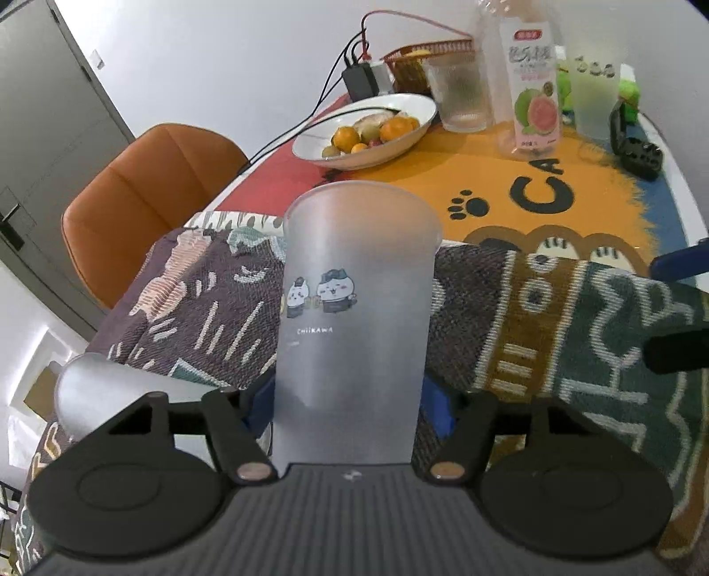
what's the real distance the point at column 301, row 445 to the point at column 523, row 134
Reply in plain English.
About 0.333 m.
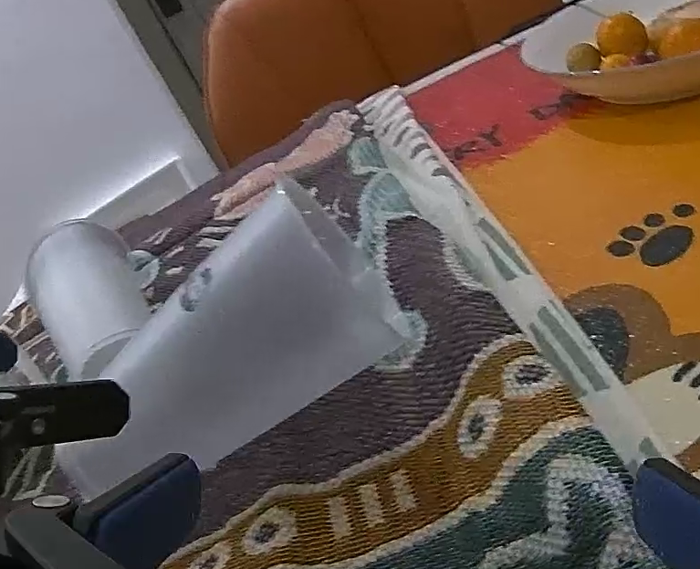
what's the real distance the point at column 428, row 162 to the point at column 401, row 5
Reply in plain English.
About 0.504 m.
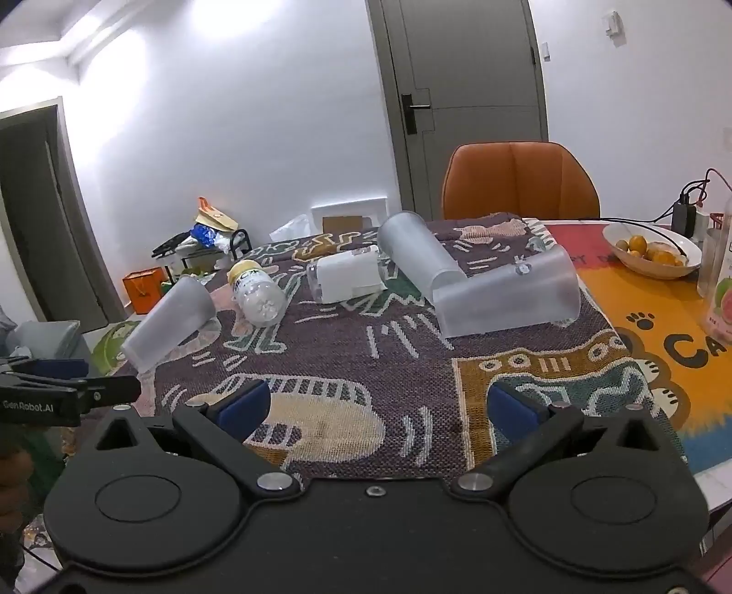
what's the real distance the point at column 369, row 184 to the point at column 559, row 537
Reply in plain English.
About 1.904 m.
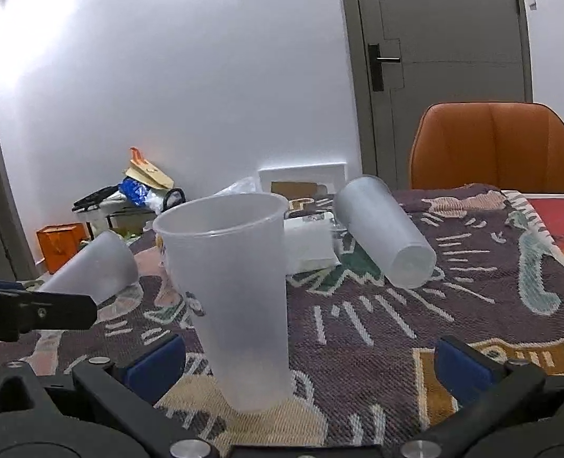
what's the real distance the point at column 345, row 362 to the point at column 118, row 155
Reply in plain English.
About 2.173 m.
